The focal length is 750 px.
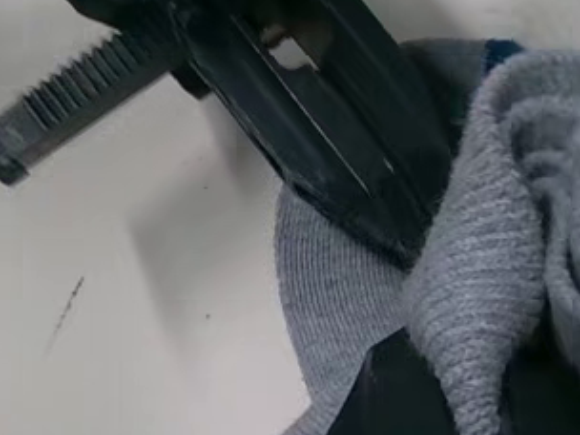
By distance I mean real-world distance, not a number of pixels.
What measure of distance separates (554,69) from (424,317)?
31mm

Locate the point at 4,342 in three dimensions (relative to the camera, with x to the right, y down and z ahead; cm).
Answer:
(-8.0, 3.6, 22.0)

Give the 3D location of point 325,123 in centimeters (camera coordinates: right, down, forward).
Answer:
(0.6, -1.6, 13.2)

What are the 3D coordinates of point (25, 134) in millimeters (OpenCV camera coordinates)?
(-50, -15, 151)

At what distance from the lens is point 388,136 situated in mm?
130

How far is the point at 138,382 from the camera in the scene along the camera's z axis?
7.57 inches

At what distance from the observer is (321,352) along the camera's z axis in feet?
0.472

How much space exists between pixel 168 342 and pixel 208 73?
0.081m

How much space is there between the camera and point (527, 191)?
0.077 metres

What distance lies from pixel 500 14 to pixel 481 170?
0.135 meters

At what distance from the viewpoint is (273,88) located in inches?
5.31

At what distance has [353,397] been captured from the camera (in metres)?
0.073

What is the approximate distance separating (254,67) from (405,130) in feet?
0.096

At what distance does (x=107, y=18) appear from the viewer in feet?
0.494

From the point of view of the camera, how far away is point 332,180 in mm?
131

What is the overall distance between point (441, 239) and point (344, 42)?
6.1cm

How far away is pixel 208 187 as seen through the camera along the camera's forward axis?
0.700 feet
